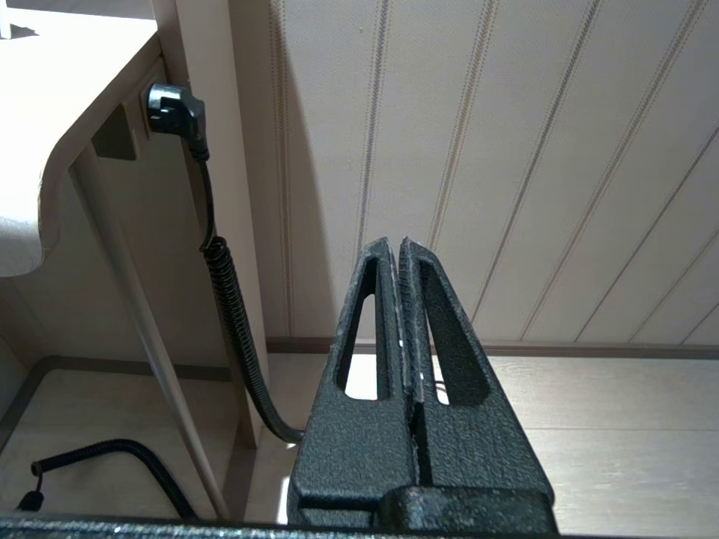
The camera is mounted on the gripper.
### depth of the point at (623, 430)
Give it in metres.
1.027

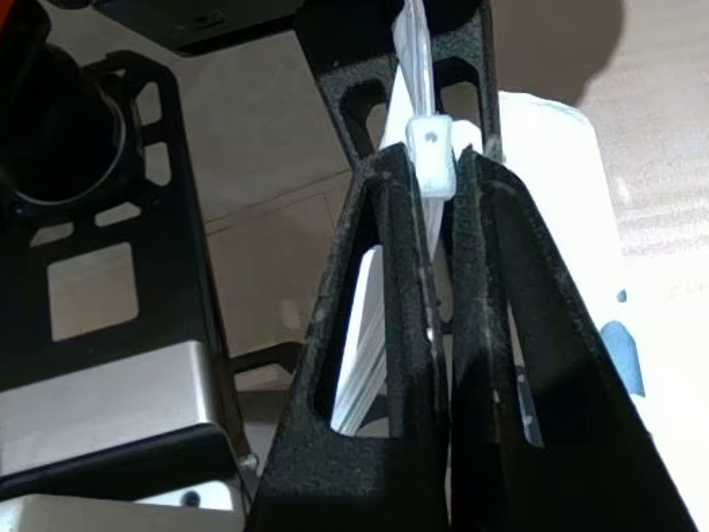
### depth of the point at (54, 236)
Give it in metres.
0.576

